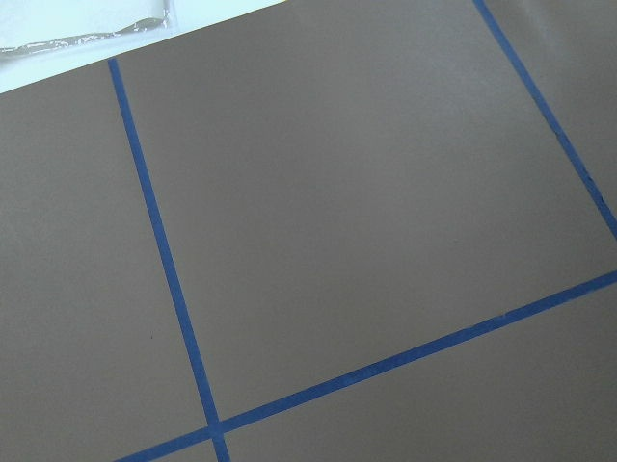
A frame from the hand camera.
<question>The surface at <422, 151> — depth? Roughly is fine. Use a full sentence.</question>
<answer>The distance from the camera to the surface at <422, 151> is 0.41 m.</answer>
<question>Find the depth of the surface at <421, 238>. Roughly is fine. Use a full sentence.</question>
<answer>As far as I can tell, the surface at <421, 238> is 0.39 m from the camera.</answer>
<question>What's the depth of the surface at <22, 300> in this frame? Roughly is fine. Use a full sentence.</question>
<answer>The surface at <22, 300> appears at a camera distance of 0.39 m.</answer>
<question>What's the range from the camera to the surface at <36, 307>? Roughly is fine. Use a full sentence.</question>
<answer>The distance from the camera to the surface at <36, 307> is 0.39 m.</answer>
<question>what is distance of the surface at <397, 251> to the camera
Roughly is fine. Use a full sentence.</question>
<answer>The estimated depth of the surface at <397, 251> from the camera is 0.39 m.</answer>
